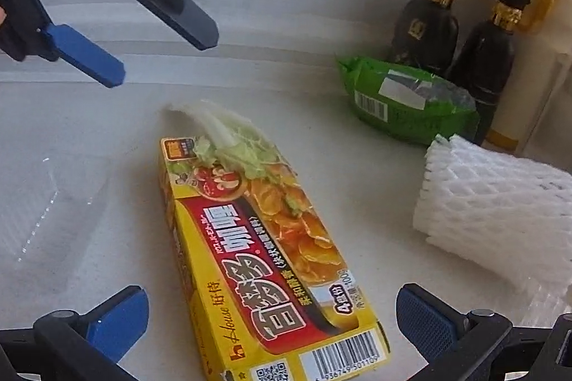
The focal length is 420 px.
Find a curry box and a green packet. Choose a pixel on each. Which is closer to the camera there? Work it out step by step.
Curry box: pixel (283, 321), depth: about 17.4 cm
Green packet: pixel (411, 104), depth: about 28.4 cm
Depths: 17.4 < 28.4
Closer: curry box
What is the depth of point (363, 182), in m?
0.29
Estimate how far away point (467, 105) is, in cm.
27.9
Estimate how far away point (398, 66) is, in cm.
29.9
